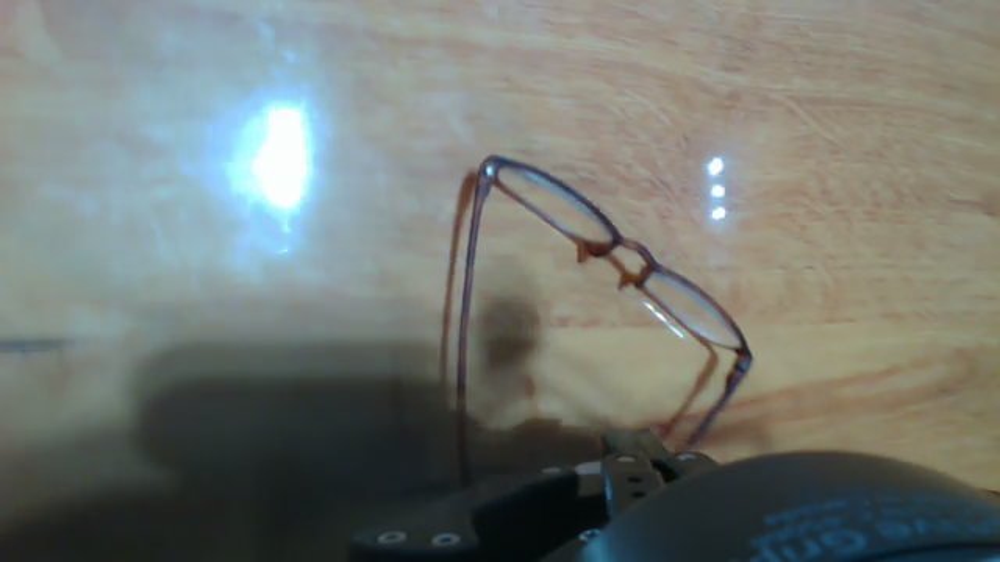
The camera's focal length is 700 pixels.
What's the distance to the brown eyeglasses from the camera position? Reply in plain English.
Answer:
The brown eyeglasses has a depth from the camera of 28.9 cm.
